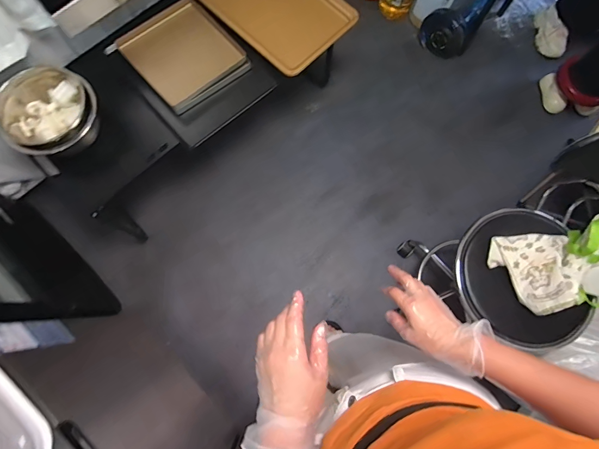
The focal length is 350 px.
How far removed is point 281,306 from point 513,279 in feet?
2.692

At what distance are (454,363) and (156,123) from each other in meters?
1.057

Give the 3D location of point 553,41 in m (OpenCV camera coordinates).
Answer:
(1.424, -1.030, 1.924)

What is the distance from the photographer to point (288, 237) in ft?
4.921

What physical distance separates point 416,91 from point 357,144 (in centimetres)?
42.9

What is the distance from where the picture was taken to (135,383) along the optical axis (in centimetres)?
81.4

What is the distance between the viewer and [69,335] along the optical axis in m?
0.829

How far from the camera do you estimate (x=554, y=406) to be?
15.08 inches

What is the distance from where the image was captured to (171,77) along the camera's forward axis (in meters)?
1.076

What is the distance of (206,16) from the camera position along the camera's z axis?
116.2 cm

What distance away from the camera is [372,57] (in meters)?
1.742

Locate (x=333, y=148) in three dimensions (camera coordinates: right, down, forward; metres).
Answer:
(0.166, -0.363, 1.670)

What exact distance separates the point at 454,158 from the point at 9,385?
1738 mm

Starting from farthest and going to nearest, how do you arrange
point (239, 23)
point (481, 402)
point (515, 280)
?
point (239, 23) > point (515, 280) > point (481, 402)

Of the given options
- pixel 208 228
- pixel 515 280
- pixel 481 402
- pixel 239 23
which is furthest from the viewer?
pixel 208 228

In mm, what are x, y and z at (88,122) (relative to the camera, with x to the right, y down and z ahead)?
(-614, -300, 1041)

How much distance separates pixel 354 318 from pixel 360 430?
0.968 meters

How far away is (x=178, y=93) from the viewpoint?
1089 millimetres

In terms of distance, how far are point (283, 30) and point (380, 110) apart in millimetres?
712

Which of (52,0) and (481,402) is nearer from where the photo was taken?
(481,402)

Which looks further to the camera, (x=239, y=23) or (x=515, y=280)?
(x=239, y=23)

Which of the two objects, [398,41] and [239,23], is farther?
[398,41]

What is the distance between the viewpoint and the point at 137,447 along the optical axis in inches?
27.39
